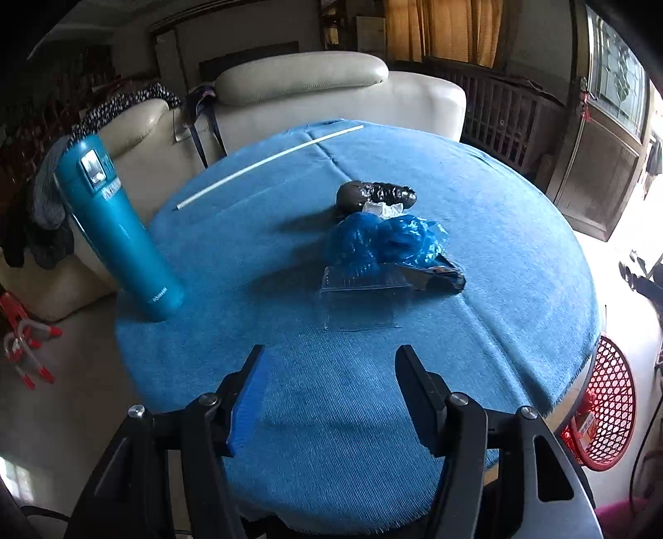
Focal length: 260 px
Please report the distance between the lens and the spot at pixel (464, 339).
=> ~227 millimetres.
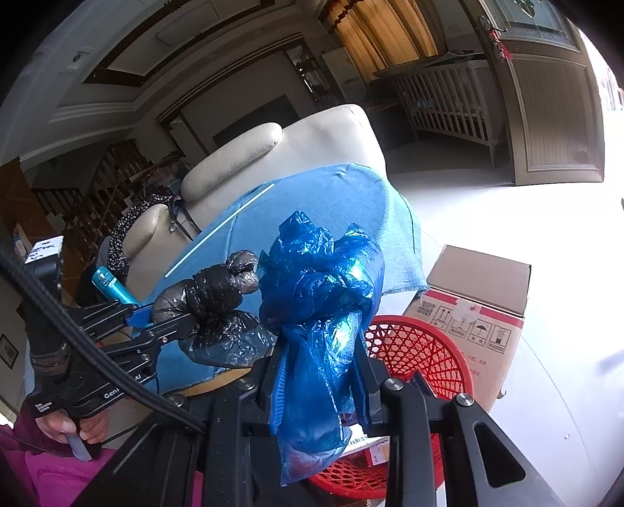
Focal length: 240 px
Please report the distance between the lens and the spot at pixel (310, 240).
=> ~120 millimetres.
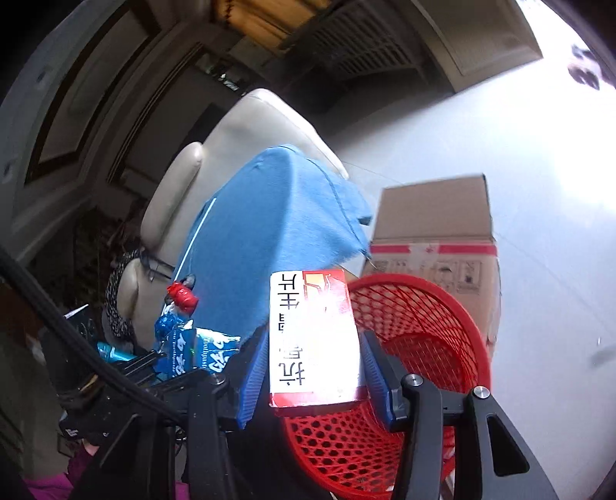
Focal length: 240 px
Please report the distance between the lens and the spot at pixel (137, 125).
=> ~2971 millimetres.
